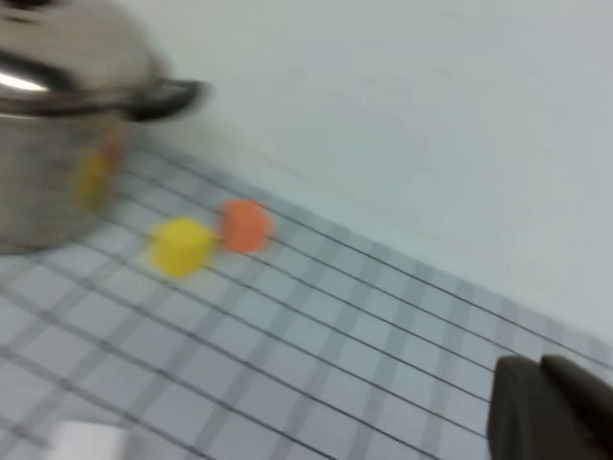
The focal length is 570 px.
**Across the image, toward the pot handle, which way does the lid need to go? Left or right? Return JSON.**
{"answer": "right"}

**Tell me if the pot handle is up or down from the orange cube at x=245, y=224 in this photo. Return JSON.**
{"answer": "up"}

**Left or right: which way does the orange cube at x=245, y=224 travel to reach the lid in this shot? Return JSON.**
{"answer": "left"}

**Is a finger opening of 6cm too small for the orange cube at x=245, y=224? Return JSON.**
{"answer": false}

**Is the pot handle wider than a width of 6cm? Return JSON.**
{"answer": false}

